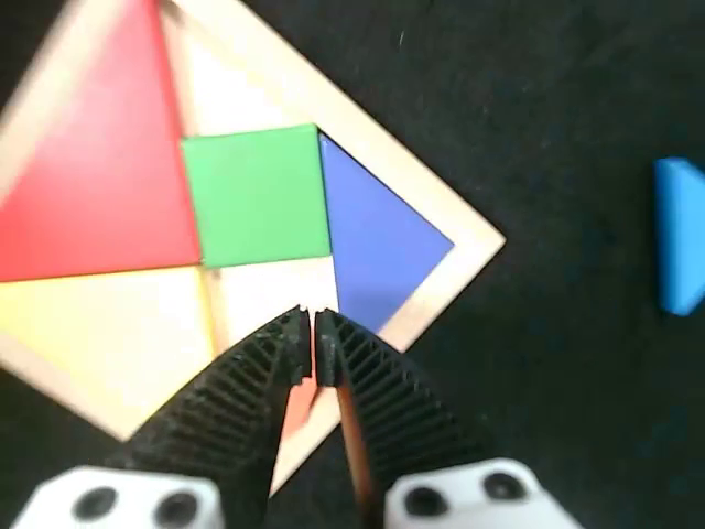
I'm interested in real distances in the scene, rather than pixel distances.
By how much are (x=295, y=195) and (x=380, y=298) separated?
0.040 metres

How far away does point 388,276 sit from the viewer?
148mm

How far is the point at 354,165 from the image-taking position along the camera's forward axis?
0.140 m

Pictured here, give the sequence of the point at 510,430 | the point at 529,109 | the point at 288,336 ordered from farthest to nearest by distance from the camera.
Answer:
the point at 510,430 → the point at 529,109 → the point at 288,336

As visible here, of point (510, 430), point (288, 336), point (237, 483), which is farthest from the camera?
point (510, 430)

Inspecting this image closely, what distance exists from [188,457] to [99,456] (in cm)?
9.8

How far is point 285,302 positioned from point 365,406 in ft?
0.195

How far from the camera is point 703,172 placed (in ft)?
0.490

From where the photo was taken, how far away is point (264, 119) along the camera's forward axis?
0.441 ft

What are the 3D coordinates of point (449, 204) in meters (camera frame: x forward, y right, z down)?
(0.145, 0.030, -0.015)

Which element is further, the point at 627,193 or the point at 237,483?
the point at 627,193

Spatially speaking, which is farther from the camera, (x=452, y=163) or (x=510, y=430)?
(x=510, y=430)

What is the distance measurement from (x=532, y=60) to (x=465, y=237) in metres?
0.052

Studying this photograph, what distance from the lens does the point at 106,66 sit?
0.125m

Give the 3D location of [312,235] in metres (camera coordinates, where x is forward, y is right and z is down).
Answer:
(0.141, -0.010, -0.006)

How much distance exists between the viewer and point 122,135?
129 mm

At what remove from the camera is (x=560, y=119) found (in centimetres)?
14.3

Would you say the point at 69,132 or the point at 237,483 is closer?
the point at 237,483

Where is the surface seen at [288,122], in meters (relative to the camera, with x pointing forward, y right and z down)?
(0.135, -0.016, -0.036)

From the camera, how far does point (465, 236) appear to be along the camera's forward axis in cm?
14.7

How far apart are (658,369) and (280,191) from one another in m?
0.136

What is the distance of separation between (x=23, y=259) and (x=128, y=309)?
0.097 feet

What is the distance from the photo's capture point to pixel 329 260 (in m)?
0.147
